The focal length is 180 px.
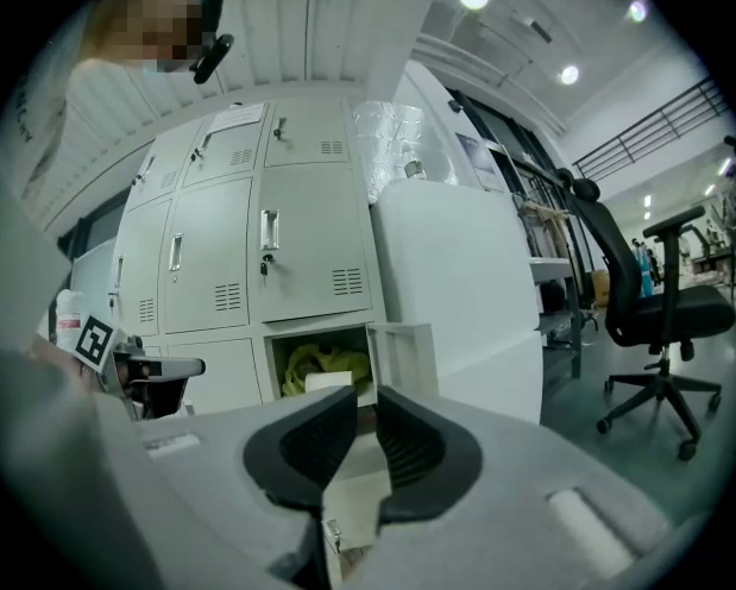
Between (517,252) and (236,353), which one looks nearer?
(236,353)

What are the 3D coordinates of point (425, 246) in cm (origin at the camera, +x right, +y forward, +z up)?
(13.9, 41.8, 11.7)

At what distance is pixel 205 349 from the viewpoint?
33.5 centimetres

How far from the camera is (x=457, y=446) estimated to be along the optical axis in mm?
46

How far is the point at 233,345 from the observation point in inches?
13.92

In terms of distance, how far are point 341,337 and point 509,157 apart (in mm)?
3334

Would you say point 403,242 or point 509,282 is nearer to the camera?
point 403,242

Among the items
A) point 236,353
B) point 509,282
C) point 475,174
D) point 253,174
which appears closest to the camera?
point 236,353

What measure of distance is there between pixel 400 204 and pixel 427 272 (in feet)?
0.617

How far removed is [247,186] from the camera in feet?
1.338

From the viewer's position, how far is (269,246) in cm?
38.2

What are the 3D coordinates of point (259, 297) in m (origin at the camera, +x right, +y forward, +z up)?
(-0.242, 0.365, -0.007)

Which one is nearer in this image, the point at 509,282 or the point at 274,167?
the point at 274,167

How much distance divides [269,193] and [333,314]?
1.226 feet

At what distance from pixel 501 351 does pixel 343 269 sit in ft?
1.590

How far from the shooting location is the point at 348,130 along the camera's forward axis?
50.7 cm

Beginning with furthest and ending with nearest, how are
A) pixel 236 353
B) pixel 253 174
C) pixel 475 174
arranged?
pixel 475 174 → pixel 253 174 → pixel 236 353

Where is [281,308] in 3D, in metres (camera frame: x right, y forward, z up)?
(-0.193, 0.374, -0.031)

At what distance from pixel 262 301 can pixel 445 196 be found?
1.830ft

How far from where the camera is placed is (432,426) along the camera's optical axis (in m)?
0.061

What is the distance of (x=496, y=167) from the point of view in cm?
133.7

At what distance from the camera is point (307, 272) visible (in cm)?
40.1

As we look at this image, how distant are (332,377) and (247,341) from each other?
0.239 meters
